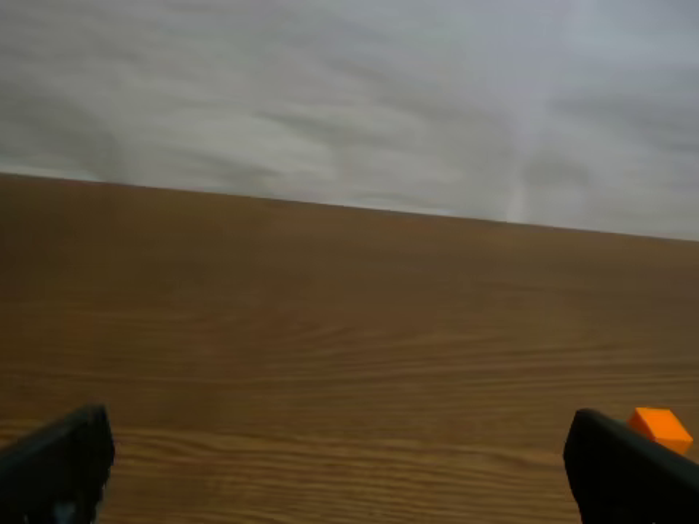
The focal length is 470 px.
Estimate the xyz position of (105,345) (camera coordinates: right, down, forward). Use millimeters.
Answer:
(-186, 64, 352)

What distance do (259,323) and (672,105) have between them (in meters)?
0.57

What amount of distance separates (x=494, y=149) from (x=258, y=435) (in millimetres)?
476

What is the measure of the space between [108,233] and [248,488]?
0.34 meters

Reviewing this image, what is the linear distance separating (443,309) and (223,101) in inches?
14.18

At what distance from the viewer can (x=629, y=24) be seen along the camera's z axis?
21.48 inches

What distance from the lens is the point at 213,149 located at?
59.8cm

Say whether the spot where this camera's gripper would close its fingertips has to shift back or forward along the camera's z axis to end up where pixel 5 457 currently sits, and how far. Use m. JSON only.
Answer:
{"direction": "back", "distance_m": 0.026}

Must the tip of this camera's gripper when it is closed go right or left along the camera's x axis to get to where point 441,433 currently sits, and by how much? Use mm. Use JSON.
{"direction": "right", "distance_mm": 66}

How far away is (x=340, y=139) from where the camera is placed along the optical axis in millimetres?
601

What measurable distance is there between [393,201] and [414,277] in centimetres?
17.8

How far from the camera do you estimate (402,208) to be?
0.66m

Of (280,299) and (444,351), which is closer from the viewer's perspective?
(444,351)

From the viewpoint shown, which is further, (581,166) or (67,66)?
(581,166)

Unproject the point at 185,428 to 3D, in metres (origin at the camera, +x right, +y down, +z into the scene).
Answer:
(-0.105, 0.107, 0.297)

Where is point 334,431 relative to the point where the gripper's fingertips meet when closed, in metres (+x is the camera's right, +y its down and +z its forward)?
(-0.007, 0.077, 0.216)

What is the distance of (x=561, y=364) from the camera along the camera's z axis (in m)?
0.41

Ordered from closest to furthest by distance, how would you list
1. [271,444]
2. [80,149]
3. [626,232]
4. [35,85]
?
[271,444] → [35,85] → [80,149] → [626,232]

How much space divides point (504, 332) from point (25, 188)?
22.78 inches

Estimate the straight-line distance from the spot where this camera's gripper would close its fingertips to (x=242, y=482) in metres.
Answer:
0.21

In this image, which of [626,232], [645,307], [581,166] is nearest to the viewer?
[645,307]

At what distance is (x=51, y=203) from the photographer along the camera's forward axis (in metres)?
0.54

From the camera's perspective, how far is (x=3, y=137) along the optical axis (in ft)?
1.88

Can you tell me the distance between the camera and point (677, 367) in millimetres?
423

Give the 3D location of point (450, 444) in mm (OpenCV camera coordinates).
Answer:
(67, 122, 316)

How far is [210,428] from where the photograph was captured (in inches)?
11.84
